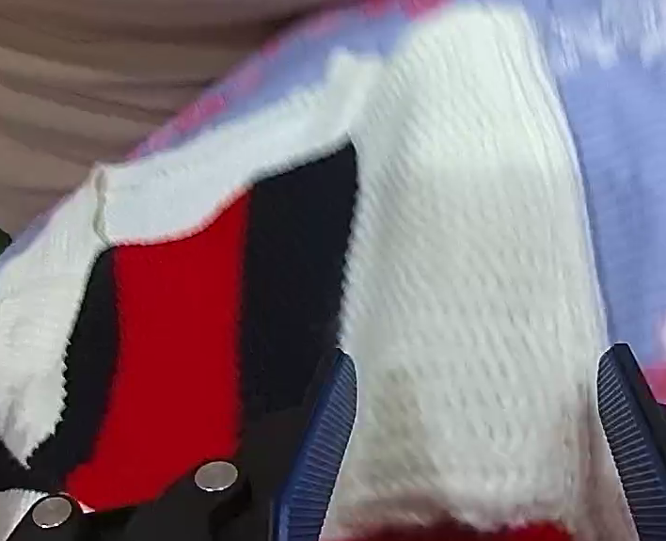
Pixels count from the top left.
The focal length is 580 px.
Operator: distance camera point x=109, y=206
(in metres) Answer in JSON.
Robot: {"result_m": 0.374}
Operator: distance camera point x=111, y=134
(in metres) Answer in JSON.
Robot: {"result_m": 0.514}
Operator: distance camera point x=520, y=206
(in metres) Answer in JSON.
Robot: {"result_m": 0.173}
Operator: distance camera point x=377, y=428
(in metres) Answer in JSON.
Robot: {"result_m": 0.162}
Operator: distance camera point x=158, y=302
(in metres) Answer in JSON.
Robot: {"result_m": 0.284}
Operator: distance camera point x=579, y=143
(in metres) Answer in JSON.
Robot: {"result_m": 0.195}
